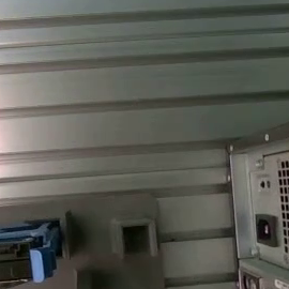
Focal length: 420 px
The z-distance from the camera to the surface at <10, 15> is 38 centimetres.
In this image, the depth of the surface at <30, 40> is roughly 38 centimetres.
The camera is separated from the surface at <90, 41> by 38 centimetres.
The distance from the camera to the surface at <47, 174> is 37 centimetres.
In camera coordinates, the surface at <108, 273> has a depth of 36 centimetres.
Measured from the camera, the surface at <141, 267> is 36 centimetres away.
Taking depth into account, the surface at <47, 174> and the surface at <41, 62> are 10 centimetres apart.
